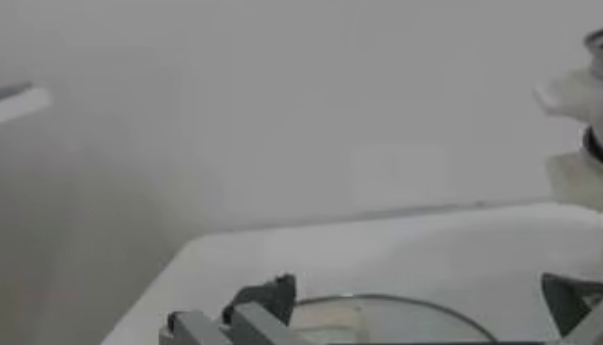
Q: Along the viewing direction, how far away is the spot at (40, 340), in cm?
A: About 88.9 centimeters from the camera.
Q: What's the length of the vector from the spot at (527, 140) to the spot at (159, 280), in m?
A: Roughly 0.438 meters.
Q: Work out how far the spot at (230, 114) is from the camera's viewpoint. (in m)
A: It's 0.746 meters away.
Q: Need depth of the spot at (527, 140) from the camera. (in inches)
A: It's roughly 27.2 inches from the lens.
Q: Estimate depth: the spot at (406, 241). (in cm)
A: I'd say 66.7 centimeters.
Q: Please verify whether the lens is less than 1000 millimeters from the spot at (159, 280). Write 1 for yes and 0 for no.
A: 1
